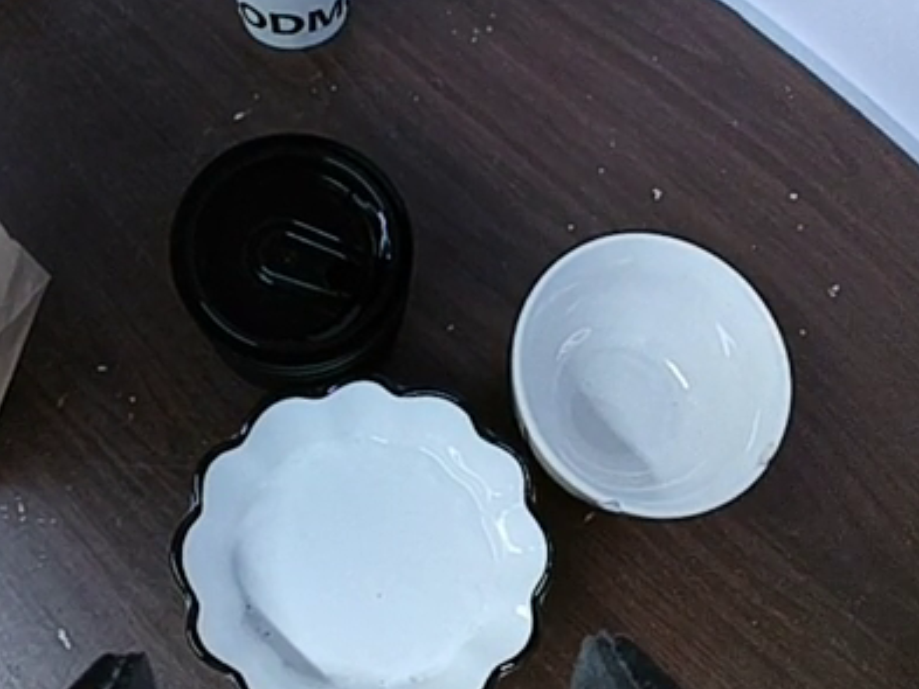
Query: How far must you still advance to be level with the black lid at [291, 244] in centimeters?
Result: 22.0 cm
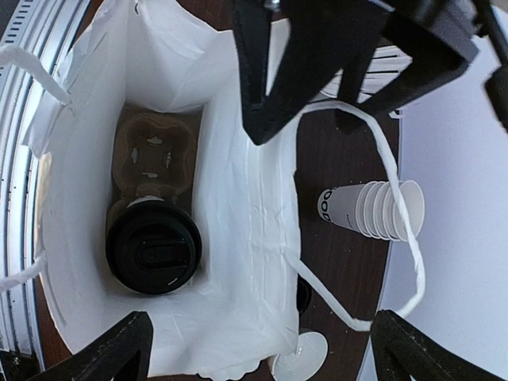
Query: How far must you still advance to be level with the white paper cup at [298, 365] in centimeters?
Result: 19.8 cm
